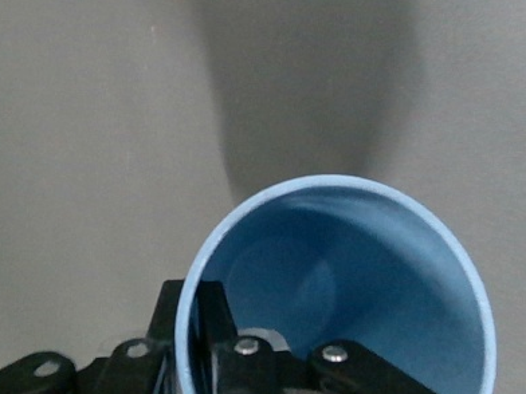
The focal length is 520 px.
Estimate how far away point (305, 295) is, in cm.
22.7
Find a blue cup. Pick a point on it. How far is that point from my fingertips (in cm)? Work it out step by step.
Where the fingertips would meet: pixel (198, 333), depth: about 16.4 cm
Blue cup: pixel (324, 259), depth: about 22.2 cm
Forward = object depth - fingertip depth = 22.2 - 16.4 = 5.8 cm
Right of the fingertips: about 5.0 cm
Down from the fingertips: about -1.0 cm
Straight-line distance = sqrt(forward^2 + right^2 + down^2) = sqrt(5.8^2 + 5.0^2 + (-1.0)^2) = 7.7 cm
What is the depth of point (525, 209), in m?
0.20
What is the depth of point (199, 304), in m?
0.15
